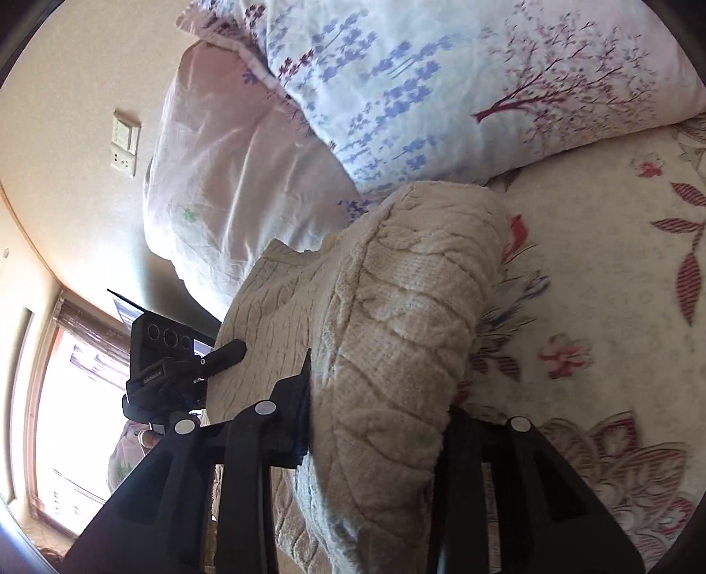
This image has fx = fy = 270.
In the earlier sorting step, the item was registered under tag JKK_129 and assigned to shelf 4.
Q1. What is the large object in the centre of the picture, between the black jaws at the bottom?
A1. It is a beige cable-knit garment that appears to be a sweater.

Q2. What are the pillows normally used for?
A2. They are normally used to support the head while a person rests or sleeps.

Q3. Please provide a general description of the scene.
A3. A beige cable-knit garment is held up in front of the camera by black grippers above a bed with a floral sheet. Pillows with printed plant designs lie at the top of the view. A plain wall and a bright window are visible on the left.

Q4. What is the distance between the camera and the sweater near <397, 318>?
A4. About 8.2 cm.

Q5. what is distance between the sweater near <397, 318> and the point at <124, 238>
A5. About 103.6 cm.

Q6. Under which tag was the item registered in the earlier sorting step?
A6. The item was registered under tag JKK_129.

